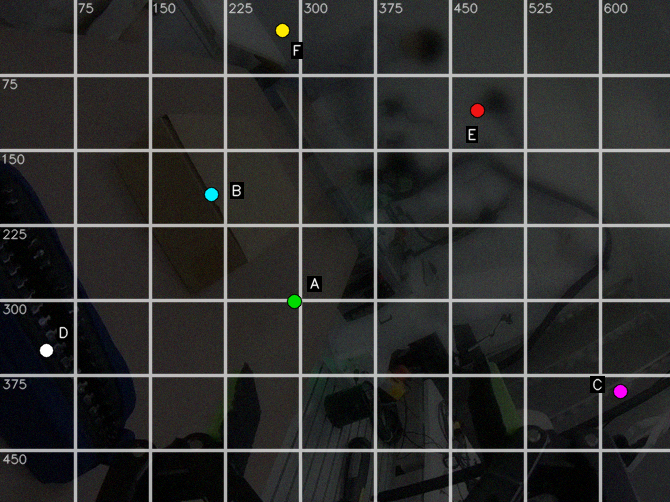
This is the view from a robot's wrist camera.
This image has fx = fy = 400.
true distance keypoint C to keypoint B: 3265 mm
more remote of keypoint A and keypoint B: keypoint A
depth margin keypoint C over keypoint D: 2219 mm
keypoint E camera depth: 3118 mm
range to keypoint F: 3097 mm
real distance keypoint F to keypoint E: 1826 mm
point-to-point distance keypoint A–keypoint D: 493 mm
